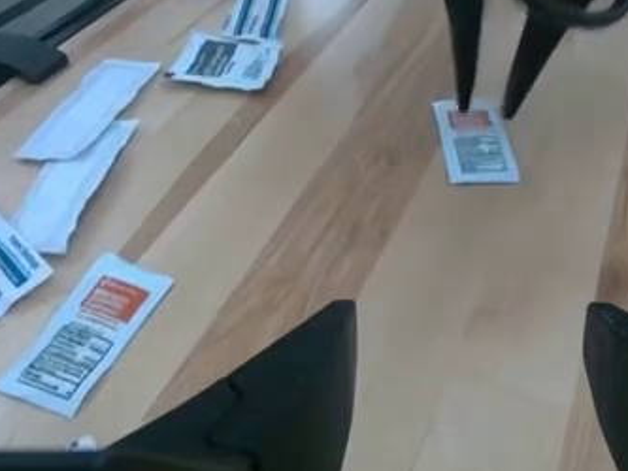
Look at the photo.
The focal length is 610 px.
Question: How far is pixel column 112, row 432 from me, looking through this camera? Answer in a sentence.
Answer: Pixel column 112, row 432 is at a depth of 21.5 cm.

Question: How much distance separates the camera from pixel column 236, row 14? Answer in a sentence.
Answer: Pixel column 236, row 14 sits 39.0 cm from the camera.

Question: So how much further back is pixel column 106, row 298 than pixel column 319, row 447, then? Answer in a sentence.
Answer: Pixel column 106, row 298 is farther from the camera than pixel column 319, row 447 by 16.9 cm.

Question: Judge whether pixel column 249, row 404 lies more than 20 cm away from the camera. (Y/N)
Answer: N

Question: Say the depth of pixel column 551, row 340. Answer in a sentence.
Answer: In camera coordinates, pixel column 551, row 340 has a depth of 21.9 cm.

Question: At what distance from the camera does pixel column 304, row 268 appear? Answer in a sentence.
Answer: From where the picture was taken, pixel column 304, row 268 is about 25.3 cm away.

